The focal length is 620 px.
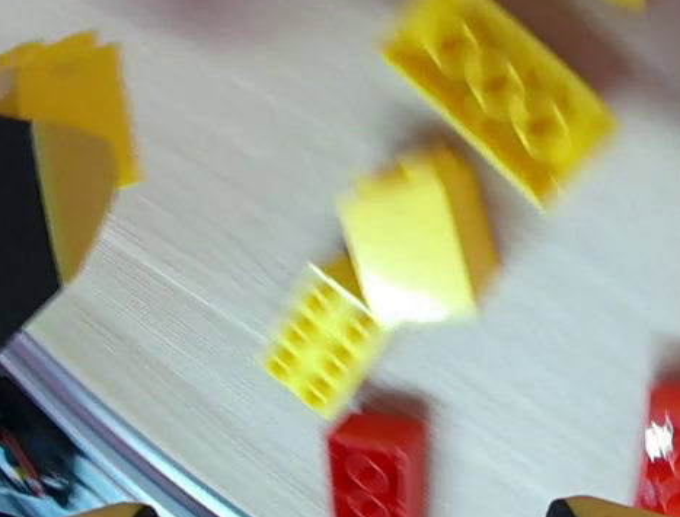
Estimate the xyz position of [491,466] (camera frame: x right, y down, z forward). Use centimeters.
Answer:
(5.5, 7.6, 20.9)

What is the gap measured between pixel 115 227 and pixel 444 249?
16.6 cm

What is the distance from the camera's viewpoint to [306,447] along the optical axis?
24.8 centimetres

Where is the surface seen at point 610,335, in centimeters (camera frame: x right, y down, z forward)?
(8.4, 2.5, 17.7)

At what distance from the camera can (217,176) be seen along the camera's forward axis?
0.229 meters

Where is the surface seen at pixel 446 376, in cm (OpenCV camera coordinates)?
(3.7, 4.1, 20.8)

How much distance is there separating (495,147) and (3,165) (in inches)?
4.68

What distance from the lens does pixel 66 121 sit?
140 millimetres

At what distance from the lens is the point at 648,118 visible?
15.4 centimetres

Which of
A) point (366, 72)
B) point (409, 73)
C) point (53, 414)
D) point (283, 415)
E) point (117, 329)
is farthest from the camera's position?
point (53, 414)

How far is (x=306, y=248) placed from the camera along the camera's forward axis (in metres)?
0.219

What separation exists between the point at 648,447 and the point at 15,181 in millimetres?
178

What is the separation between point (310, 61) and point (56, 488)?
33.0cm

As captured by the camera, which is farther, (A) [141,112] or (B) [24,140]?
(A) [141,112]

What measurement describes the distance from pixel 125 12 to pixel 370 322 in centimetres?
16.1

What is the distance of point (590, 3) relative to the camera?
5.98 inches

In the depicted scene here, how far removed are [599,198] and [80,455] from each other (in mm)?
328

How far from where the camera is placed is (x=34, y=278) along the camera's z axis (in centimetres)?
11.4

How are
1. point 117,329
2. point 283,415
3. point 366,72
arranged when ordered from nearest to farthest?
1. point 366,72
2. point 283,415
3. point 117,329

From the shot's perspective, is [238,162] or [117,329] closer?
[238,162]

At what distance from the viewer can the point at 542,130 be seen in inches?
5.96

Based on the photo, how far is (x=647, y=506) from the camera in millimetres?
162

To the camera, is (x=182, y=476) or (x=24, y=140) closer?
(x=24, y=140)
